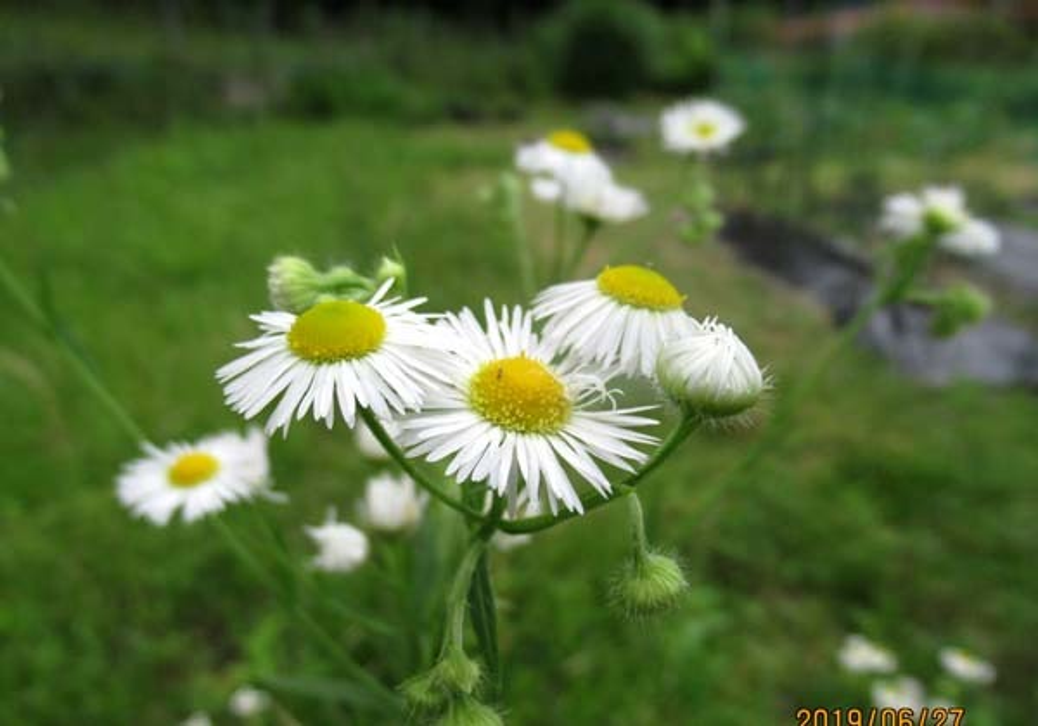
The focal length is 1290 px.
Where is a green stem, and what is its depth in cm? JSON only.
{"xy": [618, 488], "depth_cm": 10.0}
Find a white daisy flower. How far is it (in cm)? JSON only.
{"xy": [523, 415], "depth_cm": 10.3}
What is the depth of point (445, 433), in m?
0.10
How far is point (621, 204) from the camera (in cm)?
14.8
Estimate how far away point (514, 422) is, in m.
0.10
